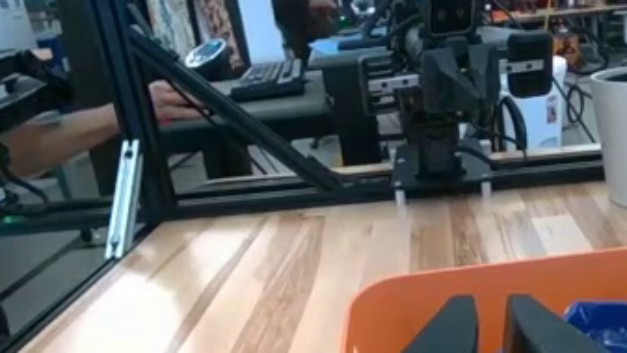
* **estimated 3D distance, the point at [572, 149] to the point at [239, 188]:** 45.6 centimeters.
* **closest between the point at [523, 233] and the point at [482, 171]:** The point at [523, 233].
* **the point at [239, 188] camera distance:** 84.5 centimeters.
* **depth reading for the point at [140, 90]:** 78.4 centimeters.
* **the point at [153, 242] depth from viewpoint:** 74.3 centimeters.
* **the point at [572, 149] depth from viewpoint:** 79.3 centimeters.
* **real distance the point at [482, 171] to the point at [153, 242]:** 40.1 centimeters.
